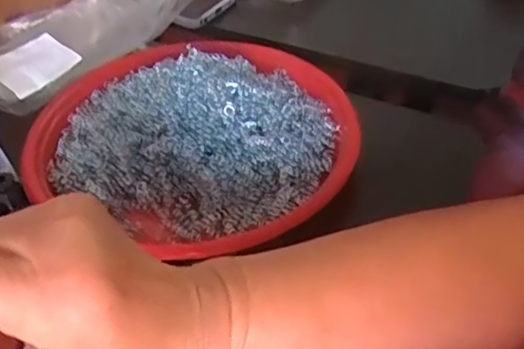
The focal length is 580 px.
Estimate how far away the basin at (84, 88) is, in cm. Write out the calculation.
Edges: (23, 150), (360, 150)
Physical size ~ 24.9 cm
Apparent size = 360 - 23 = 337 px
Depth = focal length * physical size / apparent size = 580 * 24.9 / 337 = 42.9 cm
